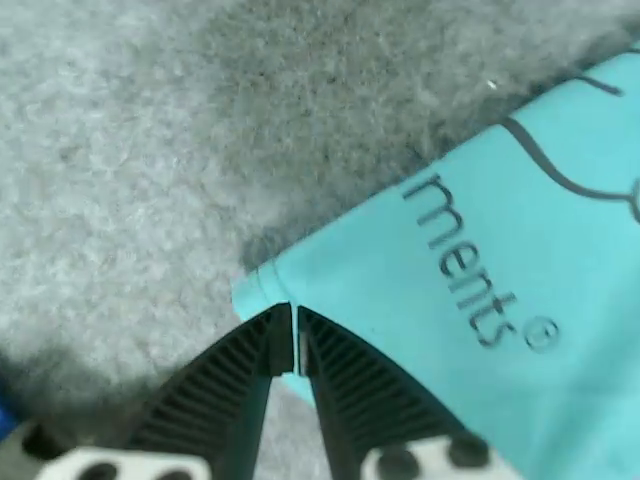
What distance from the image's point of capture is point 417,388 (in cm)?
9.5

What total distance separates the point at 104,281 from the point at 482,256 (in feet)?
0.415

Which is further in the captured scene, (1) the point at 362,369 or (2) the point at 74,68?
(2) the point at 74,68

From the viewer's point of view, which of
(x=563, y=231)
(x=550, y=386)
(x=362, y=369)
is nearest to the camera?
(x=362, y=369)

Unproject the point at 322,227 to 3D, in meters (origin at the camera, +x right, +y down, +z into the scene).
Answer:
(0.001, -0.005, 0.149)

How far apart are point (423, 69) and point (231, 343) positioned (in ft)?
0.315

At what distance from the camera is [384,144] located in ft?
0.468

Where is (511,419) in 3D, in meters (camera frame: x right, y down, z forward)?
(0.065, 0.060, 0.152)

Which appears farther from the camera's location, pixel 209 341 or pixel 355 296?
pixel 209 341

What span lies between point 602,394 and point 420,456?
0.110 metres

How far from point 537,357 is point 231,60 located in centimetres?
13.5

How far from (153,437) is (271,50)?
10.7 cm

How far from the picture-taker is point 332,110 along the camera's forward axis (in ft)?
0.457

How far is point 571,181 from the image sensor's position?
0.440 feet

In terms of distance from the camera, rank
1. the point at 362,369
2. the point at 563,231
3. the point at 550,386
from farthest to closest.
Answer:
the point at 550,386 → the point at 563,231 → the point at 362,369

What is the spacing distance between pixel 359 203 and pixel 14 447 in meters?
0.136

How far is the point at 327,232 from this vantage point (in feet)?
0.473

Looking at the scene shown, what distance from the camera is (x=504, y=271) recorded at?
13.6 cm

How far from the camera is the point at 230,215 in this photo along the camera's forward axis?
15.0 cm

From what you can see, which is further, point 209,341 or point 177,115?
point 209,341

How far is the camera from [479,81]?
0.136 m

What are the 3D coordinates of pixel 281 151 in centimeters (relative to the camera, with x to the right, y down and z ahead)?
(-1.2, -2.9, 14.3)

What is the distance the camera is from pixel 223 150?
0.143m
